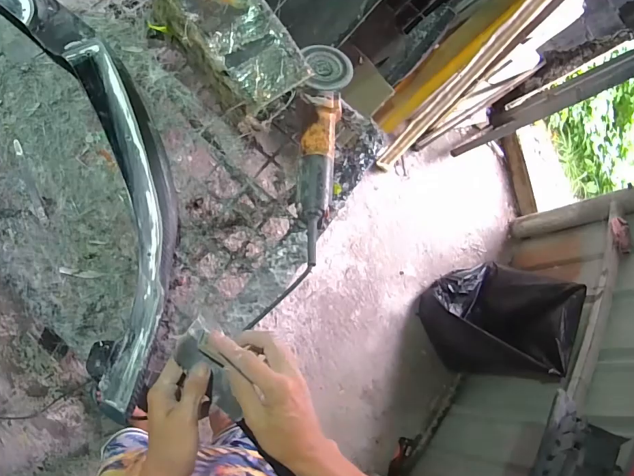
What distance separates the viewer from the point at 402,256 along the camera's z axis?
6.175 feet

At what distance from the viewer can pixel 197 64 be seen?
59.5cm

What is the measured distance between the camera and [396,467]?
1623 mm

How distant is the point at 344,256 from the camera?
1699 millimetres

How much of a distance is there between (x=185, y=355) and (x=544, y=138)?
9.535ft

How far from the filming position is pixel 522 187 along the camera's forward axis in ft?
7.531

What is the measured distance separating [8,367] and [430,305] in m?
1.696

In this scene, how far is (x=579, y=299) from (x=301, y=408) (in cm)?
157.5

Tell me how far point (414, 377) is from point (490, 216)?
102.1cm

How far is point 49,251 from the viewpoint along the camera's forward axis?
479mm

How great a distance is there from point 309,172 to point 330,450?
0.385 meters

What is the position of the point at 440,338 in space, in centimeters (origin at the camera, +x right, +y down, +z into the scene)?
(58.4, 45.1, 184.0)

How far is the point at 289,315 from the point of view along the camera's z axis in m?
1.536

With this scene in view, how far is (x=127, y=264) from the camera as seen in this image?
0.528m

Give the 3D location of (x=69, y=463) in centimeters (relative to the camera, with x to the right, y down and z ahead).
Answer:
(-78.1, 75.7, 105.3)

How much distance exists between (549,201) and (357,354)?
1.717 m

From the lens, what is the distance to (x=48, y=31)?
1.715 ft

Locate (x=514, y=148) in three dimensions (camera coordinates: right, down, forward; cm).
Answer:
(125.1, -54.7, 236.5)
